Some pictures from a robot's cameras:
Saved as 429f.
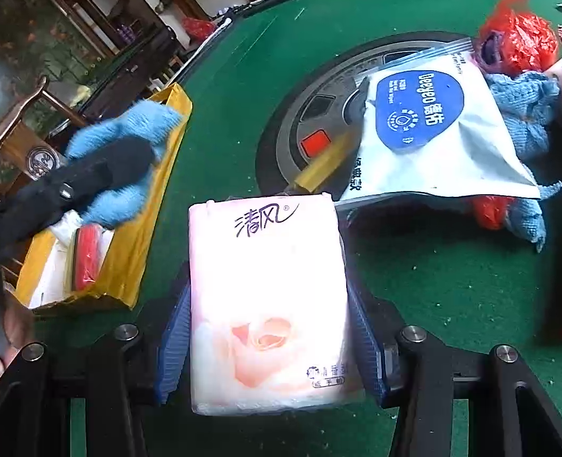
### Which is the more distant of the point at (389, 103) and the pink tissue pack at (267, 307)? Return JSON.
{"answer": "point at (389, 103)"}

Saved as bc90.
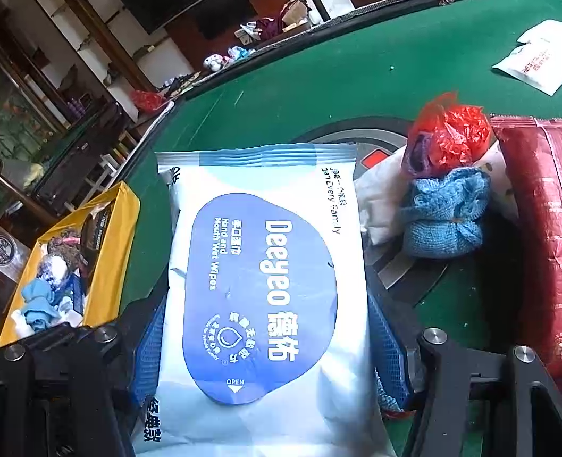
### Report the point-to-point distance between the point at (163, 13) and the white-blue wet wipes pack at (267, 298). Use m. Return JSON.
{"answer_m": 2.775}

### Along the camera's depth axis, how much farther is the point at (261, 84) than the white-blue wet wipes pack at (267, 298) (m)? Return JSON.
{"answer_m": 0.415}

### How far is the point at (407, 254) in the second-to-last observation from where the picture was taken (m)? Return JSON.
{"answer_m": 0.162}

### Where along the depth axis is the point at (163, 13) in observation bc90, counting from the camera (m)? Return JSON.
{"answer_m": 2.072}

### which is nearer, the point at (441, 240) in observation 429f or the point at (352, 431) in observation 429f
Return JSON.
{"answer": "point at (352, 431) in observation 429f"}

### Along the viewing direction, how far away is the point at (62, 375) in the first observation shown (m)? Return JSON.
{"answer_m": 0.063}

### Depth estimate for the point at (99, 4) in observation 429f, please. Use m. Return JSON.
{"answer_m": 2.522}

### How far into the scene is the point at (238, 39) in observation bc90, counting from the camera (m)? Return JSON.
{"answer_m": 2.275}

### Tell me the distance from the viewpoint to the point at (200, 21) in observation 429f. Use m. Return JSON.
{"answer_m": 2.449}

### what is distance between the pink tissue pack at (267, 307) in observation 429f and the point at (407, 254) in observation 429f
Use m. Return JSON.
{"answer_m": 0.094}

